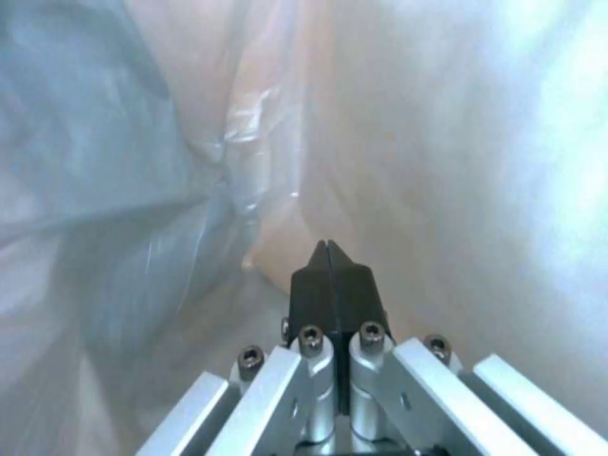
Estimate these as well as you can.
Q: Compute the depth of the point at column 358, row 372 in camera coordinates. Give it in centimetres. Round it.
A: About 9 cm.
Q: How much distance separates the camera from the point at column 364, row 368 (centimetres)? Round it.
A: About 9 cm.
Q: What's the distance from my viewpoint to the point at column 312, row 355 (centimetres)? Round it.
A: About 9 cm.
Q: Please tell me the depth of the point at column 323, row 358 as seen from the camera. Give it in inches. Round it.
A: About 3 in.
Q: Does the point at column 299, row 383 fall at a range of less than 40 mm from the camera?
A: No.
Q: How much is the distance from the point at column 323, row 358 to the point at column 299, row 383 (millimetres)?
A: About 11 mm.
